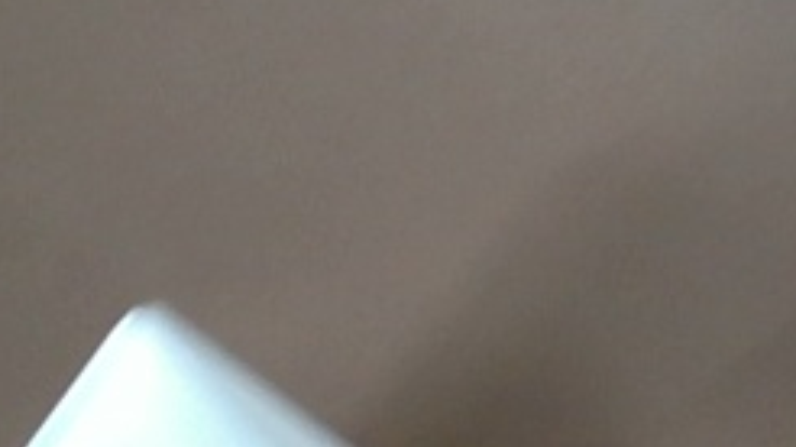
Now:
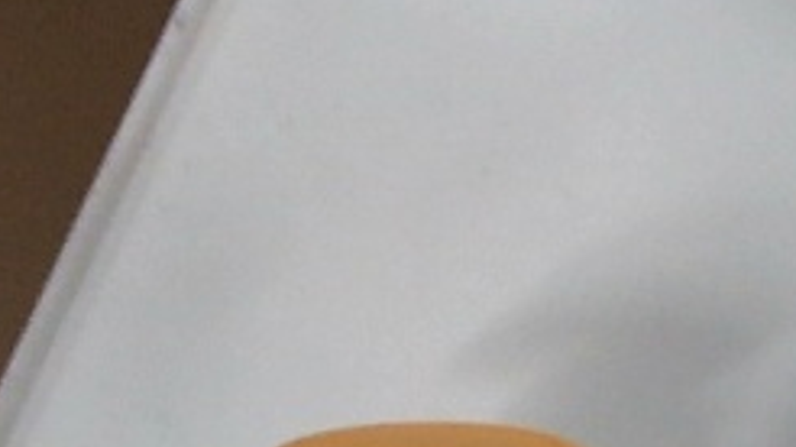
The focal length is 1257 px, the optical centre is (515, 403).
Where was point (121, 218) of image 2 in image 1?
out of view
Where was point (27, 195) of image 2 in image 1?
out of view
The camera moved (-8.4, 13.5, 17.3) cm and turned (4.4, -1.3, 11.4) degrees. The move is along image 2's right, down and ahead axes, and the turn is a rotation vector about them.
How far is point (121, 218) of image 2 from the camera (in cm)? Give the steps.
Match in image 1: out of view, so can't triangulate
Depth by eye ~ 16.8 cm
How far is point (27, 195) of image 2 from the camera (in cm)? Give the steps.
Match in image 1: out of view, so can't triangulate
Depth by eye ~ 37.1 cm
